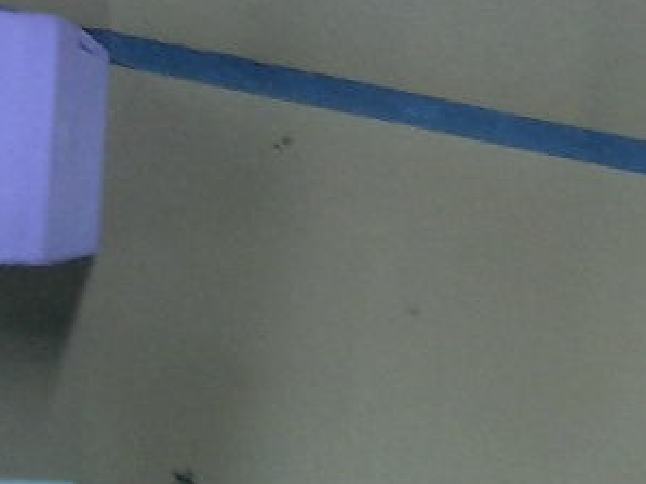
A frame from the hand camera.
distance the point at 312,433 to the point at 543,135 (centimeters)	11
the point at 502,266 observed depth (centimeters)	30
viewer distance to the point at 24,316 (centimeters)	30
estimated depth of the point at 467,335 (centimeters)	30
